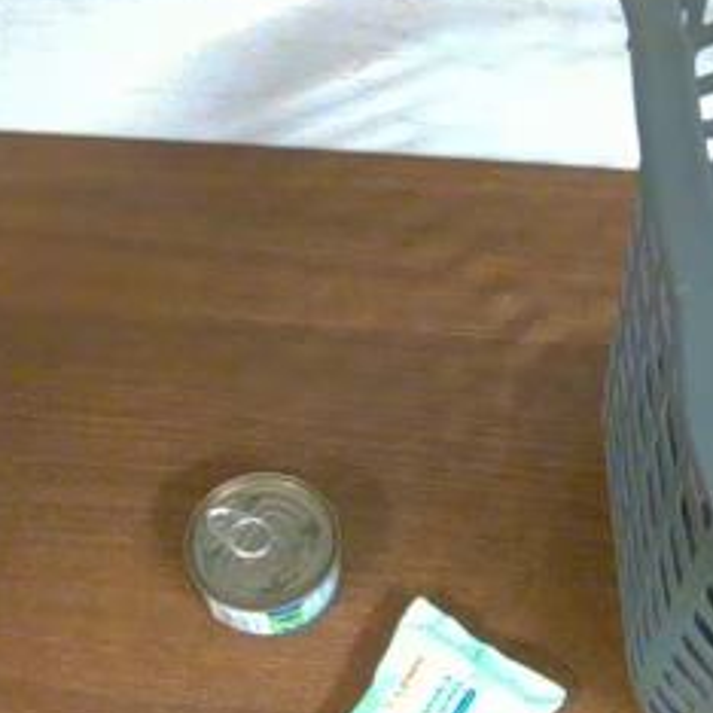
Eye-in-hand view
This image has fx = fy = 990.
**Question:** For a two-finger grasp, how wide is the small tin can at (263, 534)?
(A) 0.278 m (B) 0.074 m (C) 0.038 m (D) 0.143 m
**Answer:** B

**Question:** Estimate the distance that separates the mint wipes pack at (452, 711) and the small tin can at (263, 534).
(A) 0.030 m (B) 0.125 m (C) 0.062 m (D) 0.015 m
**Answer:** B

**Question:** From where this photo was taken, how far away is the small tin can at (263, 534)?
(A) 1.353 m (B) 0.810 m (C) 0.485 m
**Answer:** C

